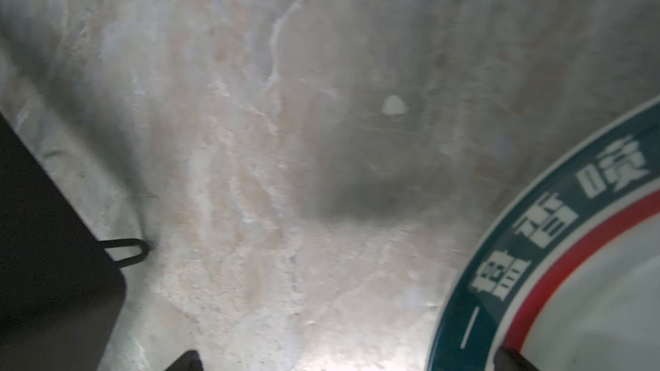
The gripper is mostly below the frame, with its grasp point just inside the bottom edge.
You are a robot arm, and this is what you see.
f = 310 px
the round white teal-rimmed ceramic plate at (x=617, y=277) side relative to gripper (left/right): Right.
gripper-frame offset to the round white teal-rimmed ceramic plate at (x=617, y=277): 77 mm right / 28 mm up / 7 mm forward.
